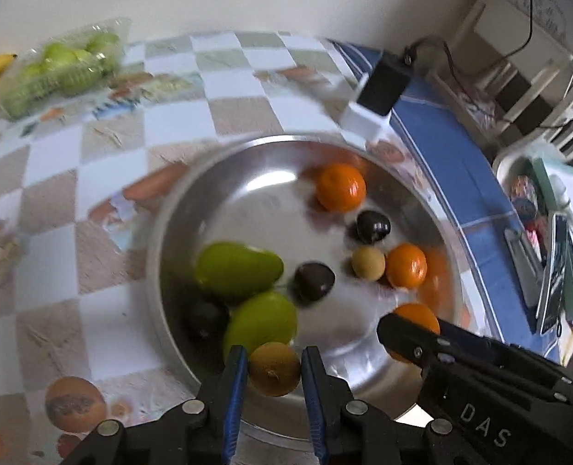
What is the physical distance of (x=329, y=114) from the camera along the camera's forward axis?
11.95 inches

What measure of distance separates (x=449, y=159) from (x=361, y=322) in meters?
0.279

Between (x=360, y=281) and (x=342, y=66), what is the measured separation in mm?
330

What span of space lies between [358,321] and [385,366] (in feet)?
0.137

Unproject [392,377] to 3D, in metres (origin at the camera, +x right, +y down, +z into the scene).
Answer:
(0.081, 0.105, 0.180)

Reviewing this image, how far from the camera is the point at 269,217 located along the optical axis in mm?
218

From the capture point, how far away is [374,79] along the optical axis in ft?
0.801

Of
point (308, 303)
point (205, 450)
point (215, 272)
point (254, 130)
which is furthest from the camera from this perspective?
point (254, 130)

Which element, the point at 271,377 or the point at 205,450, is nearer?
the point at 205,450

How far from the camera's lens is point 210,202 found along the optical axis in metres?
0.198

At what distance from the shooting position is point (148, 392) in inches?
5.55

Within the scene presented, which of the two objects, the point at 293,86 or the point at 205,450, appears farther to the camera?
the point at 293,86

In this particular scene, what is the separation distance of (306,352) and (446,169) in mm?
322

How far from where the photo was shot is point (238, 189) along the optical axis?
0.215 m

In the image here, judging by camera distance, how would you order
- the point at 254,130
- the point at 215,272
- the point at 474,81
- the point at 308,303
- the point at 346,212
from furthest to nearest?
the point at 474,81, the point at 254,130, the point at 346,212, the point at 308,303, the point at 215,272

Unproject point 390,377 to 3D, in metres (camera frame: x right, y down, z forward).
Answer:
(0.079, 0.105, 0.180)

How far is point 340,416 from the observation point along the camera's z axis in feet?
0.226

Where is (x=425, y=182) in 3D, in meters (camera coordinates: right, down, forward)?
(0.157, -0.061, 0.292)

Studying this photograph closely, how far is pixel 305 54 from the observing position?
0.358 metres

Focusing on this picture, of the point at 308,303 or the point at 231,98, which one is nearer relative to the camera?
the point at 308,303

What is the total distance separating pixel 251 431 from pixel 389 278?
0.489 feet

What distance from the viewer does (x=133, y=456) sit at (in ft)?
0.169

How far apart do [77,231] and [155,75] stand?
0.703 ft
